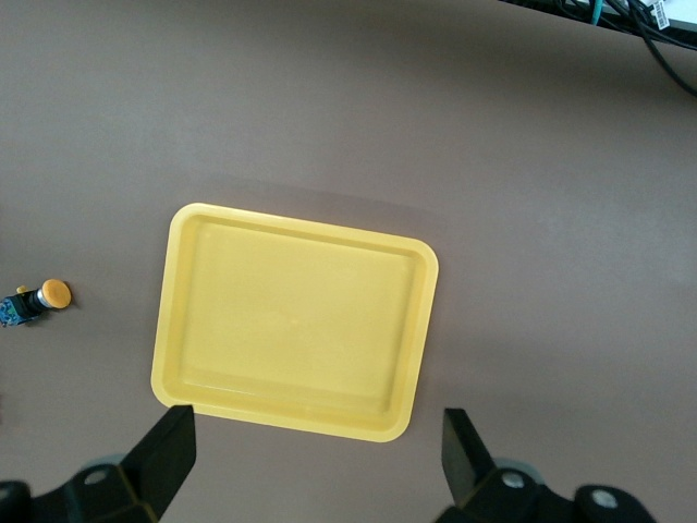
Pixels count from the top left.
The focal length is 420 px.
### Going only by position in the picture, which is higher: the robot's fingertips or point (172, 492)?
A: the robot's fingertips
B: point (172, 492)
A

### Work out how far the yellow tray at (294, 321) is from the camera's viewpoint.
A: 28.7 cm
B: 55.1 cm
B

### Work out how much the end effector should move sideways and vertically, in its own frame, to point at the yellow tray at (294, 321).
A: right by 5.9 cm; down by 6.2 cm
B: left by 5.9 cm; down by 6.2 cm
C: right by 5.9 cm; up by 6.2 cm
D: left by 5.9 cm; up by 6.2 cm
B

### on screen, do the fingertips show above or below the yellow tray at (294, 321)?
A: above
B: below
B

